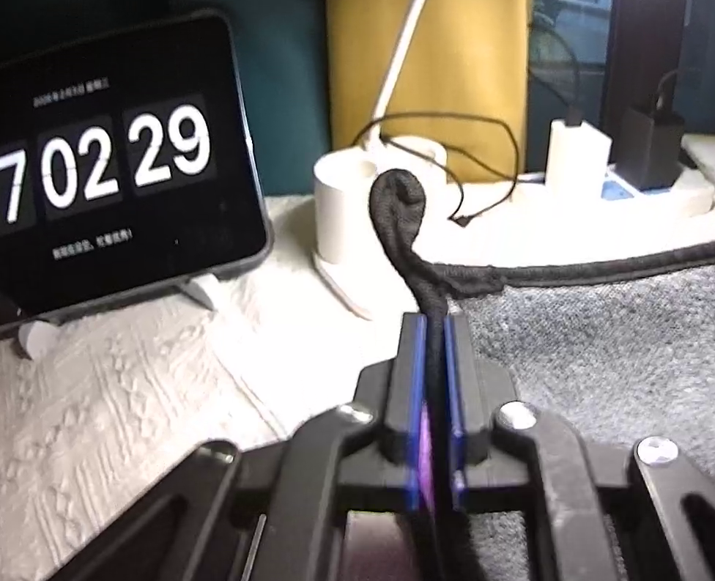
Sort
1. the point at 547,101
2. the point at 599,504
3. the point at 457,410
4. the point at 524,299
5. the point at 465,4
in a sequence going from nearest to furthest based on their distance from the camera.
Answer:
the point at 599,504
the point at 457,410
the point at 524,299
the point at 465,4
the point at 547,101

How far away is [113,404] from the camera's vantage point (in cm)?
22.0

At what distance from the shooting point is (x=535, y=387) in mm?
117

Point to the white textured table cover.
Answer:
[68, 424]

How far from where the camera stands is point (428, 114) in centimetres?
26.8

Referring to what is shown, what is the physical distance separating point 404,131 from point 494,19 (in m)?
0.10

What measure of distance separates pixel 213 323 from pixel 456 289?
0.18m

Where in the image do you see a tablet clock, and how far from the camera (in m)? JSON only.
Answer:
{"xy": [97, 175], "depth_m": 0.256}

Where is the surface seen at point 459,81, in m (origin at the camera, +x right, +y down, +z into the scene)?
(0.069, -0.145, 0.284)

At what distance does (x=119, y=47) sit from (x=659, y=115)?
0.41 meters

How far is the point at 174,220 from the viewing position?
277 mm

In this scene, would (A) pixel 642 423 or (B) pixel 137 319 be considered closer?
(A) pixel 642 423

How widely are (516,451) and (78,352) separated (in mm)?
273

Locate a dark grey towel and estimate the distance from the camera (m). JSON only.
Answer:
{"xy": [713, 358], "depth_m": 0.110}

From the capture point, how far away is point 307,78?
310mm

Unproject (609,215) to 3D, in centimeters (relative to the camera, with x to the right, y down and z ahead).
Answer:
(18.9, -5.3, 29.8)

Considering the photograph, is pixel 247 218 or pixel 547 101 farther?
pixel 547 101

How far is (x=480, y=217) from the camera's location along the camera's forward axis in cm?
33.5

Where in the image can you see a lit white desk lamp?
[361, 212]

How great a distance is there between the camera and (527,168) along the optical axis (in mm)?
382

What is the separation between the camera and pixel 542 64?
0.45 meters
